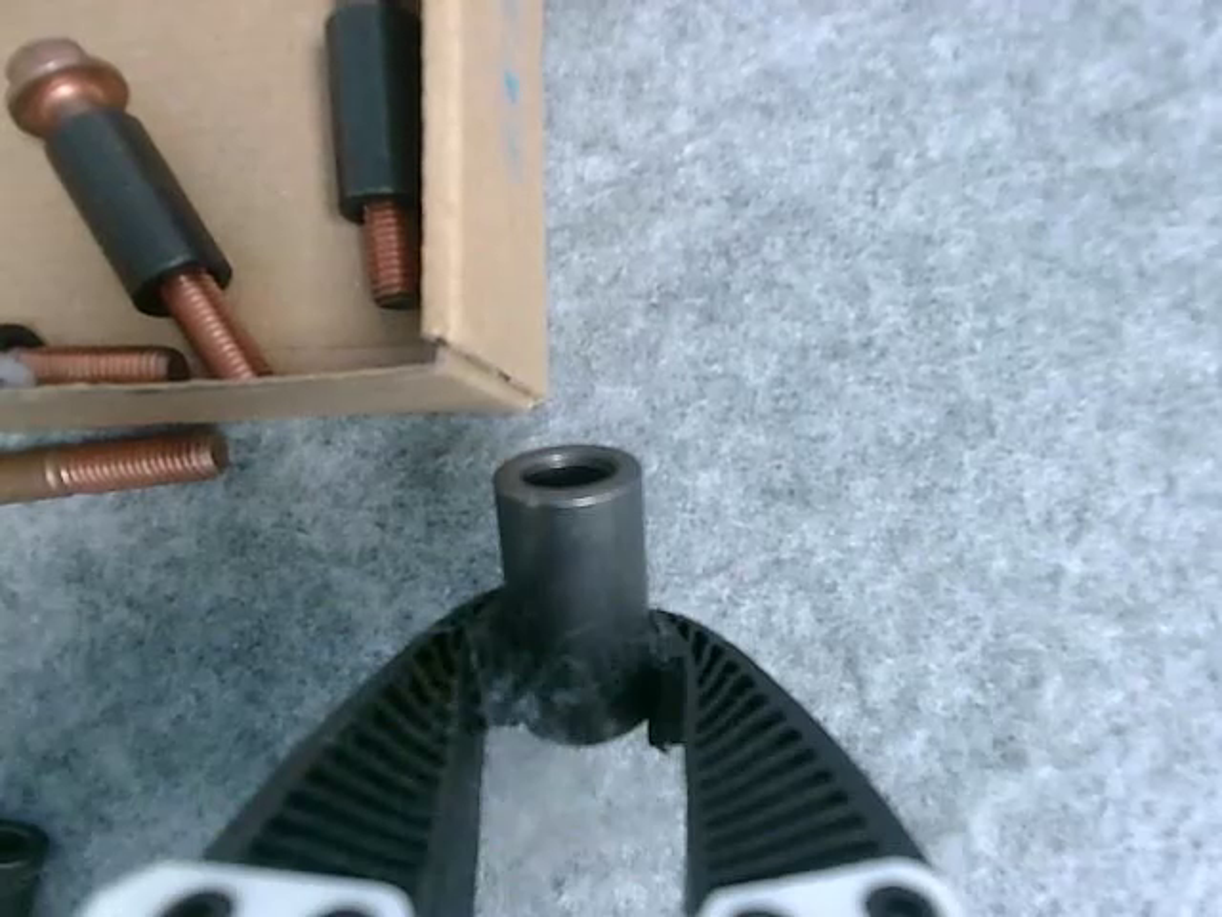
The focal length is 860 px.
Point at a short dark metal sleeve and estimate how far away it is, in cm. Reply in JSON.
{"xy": [125, 190], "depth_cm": 15.3}
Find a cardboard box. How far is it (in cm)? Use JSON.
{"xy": [226, 75], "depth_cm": 16.9}
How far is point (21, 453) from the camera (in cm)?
16.3
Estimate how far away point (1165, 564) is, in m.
0.146
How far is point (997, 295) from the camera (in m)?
0.152
